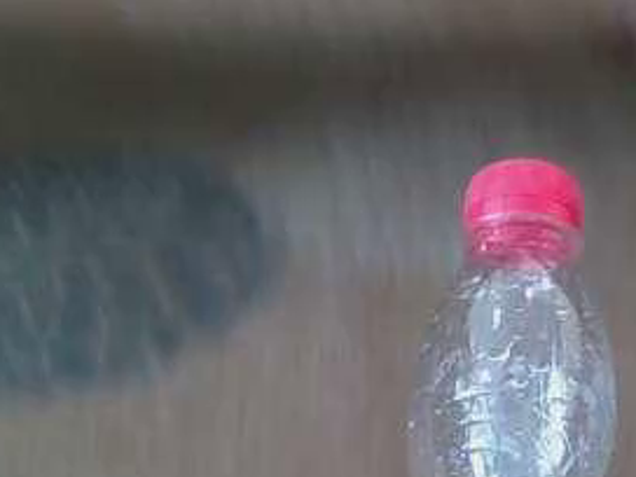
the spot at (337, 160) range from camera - 95 centimetres
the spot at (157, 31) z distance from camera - 126 centimetres
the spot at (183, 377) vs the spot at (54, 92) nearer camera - the spot at (183, 377)
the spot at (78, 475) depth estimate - 58 centimetres
